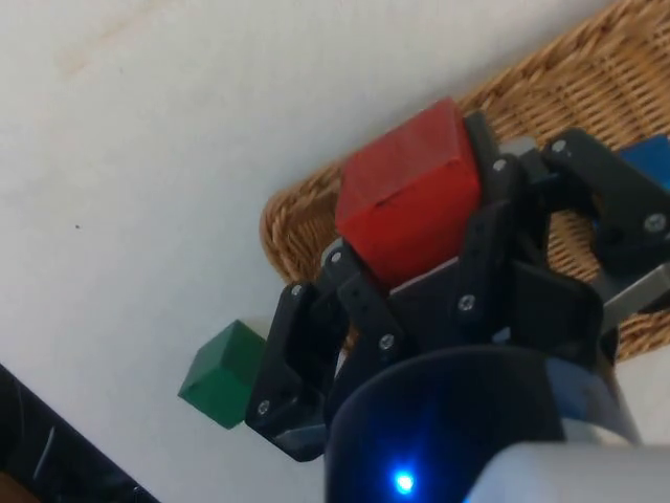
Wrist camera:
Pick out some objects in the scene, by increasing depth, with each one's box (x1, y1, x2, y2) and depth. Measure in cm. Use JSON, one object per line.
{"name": "wicker basket", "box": [261, 0, 670, 359], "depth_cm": 33.3}
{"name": "green cube", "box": [179, 321, 265, 429], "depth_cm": 44.6}

